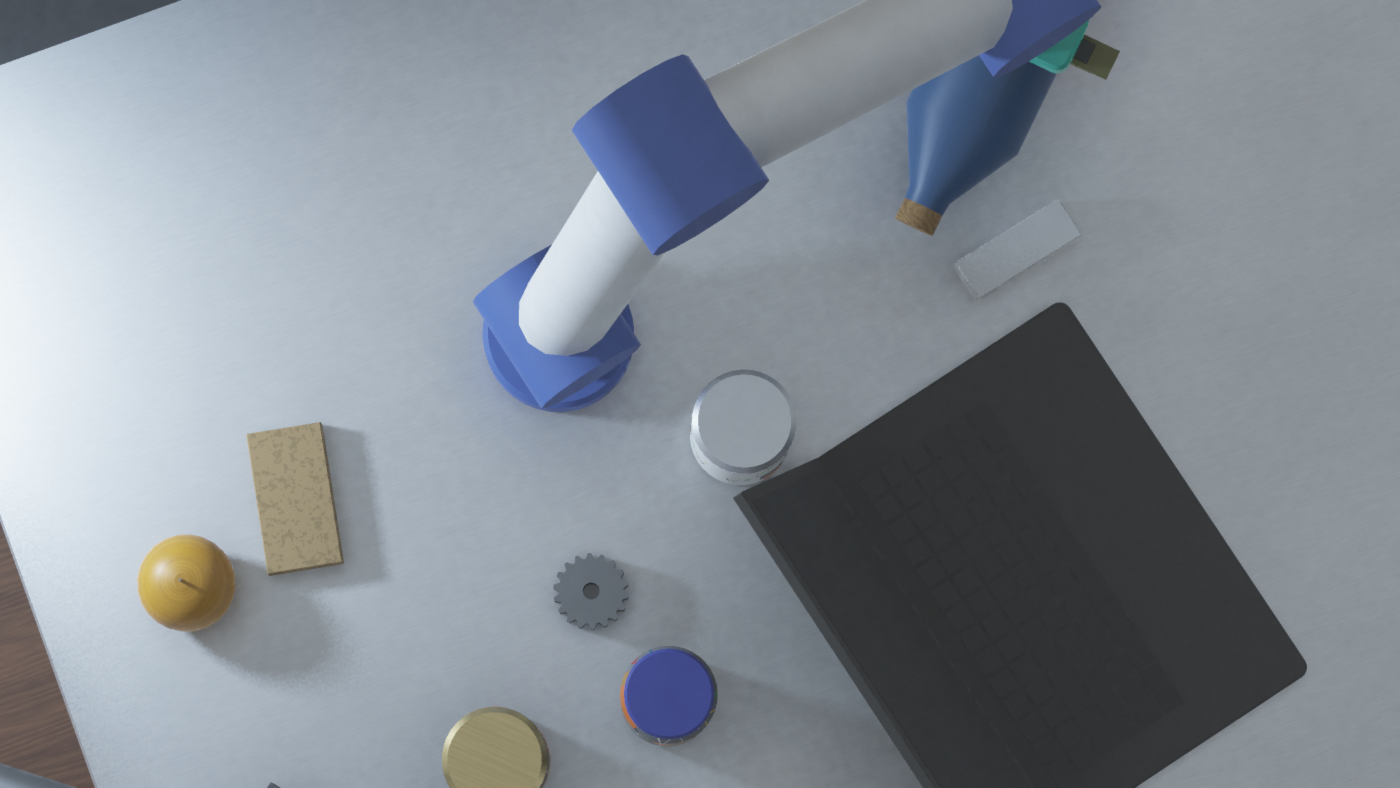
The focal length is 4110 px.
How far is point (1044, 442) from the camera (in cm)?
299.9
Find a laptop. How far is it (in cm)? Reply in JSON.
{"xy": [1024, 576], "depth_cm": 298.8}
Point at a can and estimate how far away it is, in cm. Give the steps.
Position in the image: (742, 427)
Edges: (719, 479), (764, 374)
Size in pixels = √((764 − 719)² + (479 − 374)²) = 114 px
Actual size ≈ 8.2 cm
Distance from the camera = focal length × actual size ÷ size in pixels = 4110 × 8.2 ÷ 114 = 295.6 cm
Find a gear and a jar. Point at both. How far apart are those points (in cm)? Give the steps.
Gear: at (583, 578), depth ≈ 297.2 cm
Jar: at (668, 695), depth ≈ 283.9 cm
Difference in the image plane ≈ 9.8 cm
Depth difference = 297.2 − 283.9 = 13.3 cm
Total distance = √(difference in the image plane² + depth difference²) = √(9.8² + 13.3²) = 16.5 cm
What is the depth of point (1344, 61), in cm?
304.4
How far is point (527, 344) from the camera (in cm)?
288.8
